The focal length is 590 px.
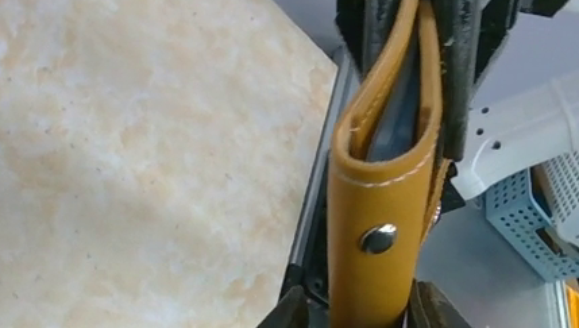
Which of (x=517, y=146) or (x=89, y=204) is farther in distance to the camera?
(x=517, y=146)

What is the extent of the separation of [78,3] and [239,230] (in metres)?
0.223

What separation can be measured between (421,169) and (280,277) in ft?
1.421

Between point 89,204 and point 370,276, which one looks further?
point 89,204

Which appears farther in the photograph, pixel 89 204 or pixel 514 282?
pixel 514 282

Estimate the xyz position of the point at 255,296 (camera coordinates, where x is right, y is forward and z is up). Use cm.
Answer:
(-2.7, 48.9, -11.1)

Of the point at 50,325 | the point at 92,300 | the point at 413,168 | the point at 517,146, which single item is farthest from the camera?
the point at 517,146

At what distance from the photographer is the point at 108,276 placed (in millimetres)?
407

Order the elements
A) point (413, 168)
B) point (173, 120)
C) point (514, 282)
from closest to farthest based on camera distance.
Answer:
point (413, 168)
point (173, 120)
point (514, 282)

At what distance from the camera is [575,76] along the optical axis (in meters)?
0.453

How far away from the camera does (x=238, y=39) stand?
64.0 centimetres

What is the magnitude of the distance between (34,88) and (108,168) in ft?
0.238

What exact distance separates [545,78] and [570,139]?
37.9 cm

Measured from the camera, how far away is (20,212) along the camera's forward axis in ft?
1.268

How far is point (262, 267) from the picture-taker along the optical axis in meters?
0.510

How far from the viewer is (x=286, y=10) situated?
0.762m

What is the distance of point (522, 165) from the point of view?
47.7 centimetres

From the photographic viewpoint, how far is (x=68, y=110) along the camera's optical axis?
0.449 m

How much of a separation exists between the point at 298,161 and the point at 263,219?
9.8cm

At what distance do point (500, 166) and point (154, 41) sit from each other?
1.059ft

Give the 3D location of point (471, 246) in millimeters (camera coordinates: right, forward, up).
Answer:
(261, 802, -117)

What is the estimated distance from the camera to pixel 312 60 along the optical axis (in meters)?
0.734

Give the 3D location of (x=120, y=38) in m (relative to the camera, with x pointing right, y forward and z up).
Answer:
(-0.138, 0.522, 0.104)
